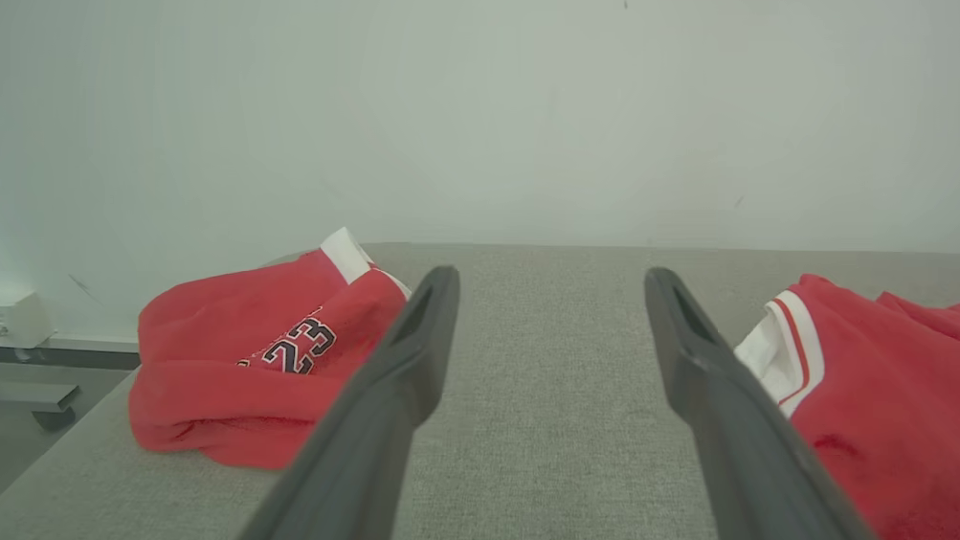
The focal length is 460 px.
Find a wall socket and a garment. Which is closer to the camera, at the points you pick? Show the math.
Wall socket: pixel (30, 327), depth ≈ 72.5 cm
Garment: pixel (238, 388), depth ≈ 24.0 cm
Comparison: 24.0 < 72.5
Closer: garment
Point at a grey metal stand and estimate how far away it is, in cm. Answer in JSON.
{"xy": [38, 397], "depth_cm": 63.5}
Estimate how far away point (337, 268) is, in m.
0.350
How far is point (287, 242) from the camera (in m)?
0.682
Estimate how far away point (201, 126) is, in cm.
61.3
